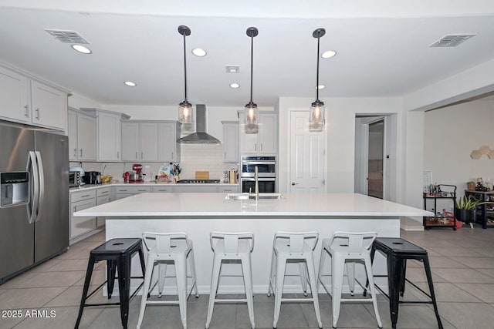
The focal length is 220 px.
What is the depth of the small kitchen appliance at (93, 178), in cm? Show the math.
Edge pixels: (82, 177), (100, 177)
Real span ≈ 34.2 cm
Span in the image = 100 - 82 = 18 px
Depth = focal length · real span / span in the image = 220 · 34.2 / 18 = 418.0 cm
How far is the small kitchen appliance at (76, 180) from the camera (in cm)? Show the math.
Edge pixels: (75, 170), (75, 187)
Real span ≈ 27.8 cm
Span in the image = 187 - 170 = 17 px
Depth = focal length · real span / span in the image = 220 · 27.8 / 17 = 359.8 cm
